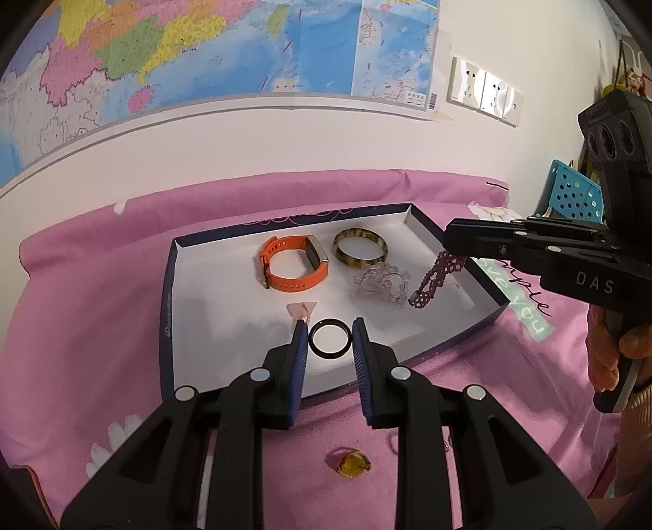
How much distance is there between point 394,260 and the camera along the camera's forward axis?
10.79 inches

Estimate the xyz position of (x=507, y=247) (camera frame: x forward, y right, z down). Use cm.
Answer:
(10.8, 9.5, -0.8)

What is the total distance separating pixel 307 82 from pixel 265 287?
25.5cm

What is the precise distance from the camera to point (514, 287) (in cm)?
26.0

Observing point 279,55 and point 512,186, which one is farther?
point 512,186

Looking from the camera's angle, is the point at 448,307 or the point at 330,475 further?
the point at 448,307

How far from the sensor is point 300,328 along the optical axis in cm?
11.1

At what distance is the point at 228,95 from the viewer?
236 mm

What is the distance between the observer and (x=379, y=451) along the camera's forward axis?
0.427ft

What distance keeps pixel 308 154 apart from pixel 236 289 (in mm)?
213

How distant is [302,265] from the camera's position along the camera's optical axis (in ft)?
0.82

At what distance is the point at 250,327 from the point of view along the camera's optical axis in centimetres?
19.3

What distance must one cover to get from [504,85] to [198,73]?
0.54 metres

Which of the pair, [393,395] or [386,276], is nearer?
[393,395]

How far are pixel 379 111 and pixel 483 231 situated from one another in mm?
281

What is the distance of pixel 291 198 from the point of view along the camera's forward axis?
0.33 m

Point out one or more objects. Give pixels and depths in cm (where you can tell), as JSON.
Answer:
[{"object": "dangling dark-red beaded bracelet", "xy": [435, 280]}, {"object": "navy-walled white tray", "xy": [169, 294], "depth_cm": 18.2}, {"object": "thin black ring", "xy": [329, 343]}]

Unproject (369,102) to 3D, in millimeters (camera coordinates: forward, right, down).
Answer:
(301, 58, -228)
